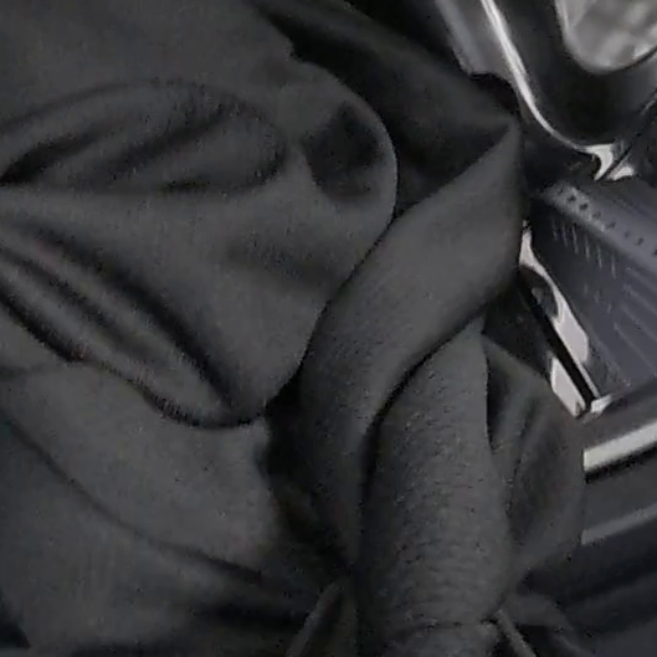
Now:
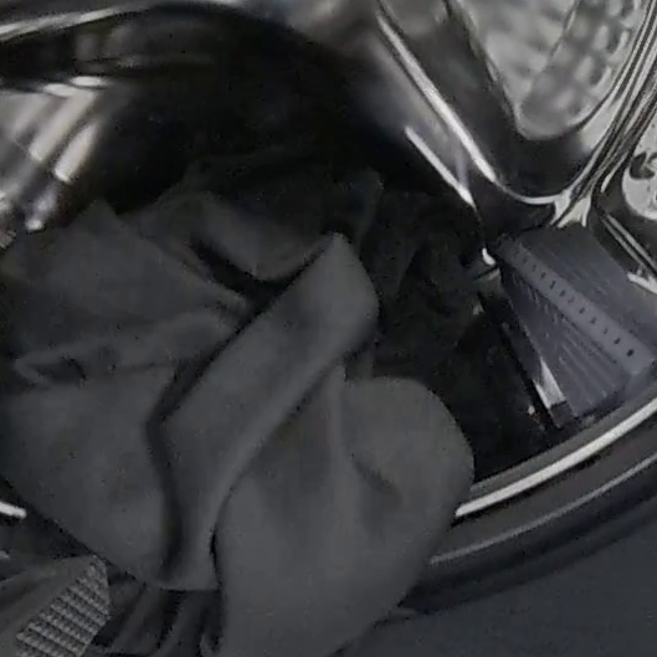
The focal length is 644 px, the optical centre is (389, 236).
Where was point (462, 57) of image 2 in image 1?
out of view
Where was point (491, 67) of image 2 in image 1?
out of view
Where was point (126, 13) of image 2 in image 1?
out of view
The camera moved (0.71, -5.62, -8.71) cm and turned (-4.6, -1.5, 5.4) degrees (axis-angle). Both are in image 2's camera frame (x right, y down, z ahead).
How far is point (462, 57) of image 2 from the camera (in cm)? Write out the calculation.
Same point in image 1: out of view, so can't triangulate
Depth by eye ≈ 34.3 cm
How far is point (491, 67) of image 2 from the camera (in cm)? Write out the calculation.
Same point in image 1: out of view, so can't triangulate
Depth by eye ≈ 35.8 cm
